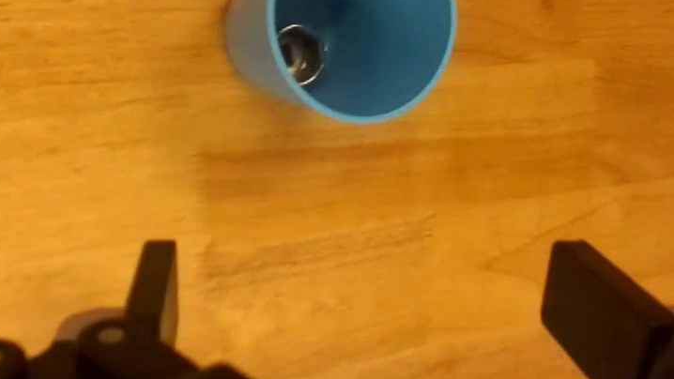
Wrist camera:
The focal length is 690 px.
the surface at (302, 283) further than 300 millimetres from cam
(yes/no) yes
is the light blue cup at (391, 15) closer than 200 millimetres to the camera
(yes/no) no
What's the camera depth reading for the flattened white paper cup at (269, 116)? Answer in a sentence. I can't spot any flattened white paper cup.
